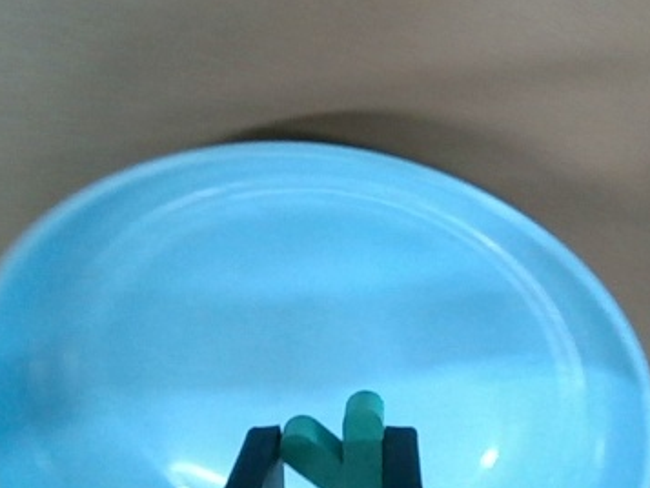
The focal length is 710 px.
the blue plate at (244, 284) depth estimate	20.3 cm
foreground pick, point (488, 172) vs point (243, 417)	point (488, 172)
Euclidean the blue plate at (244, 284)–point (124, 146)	5.0 cm
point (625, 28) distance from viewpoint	16.2 cm
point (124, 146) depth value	19.2 cm
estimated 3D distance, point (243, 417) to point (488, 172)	10.9 cm
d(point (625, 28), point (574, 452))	12.6 cm
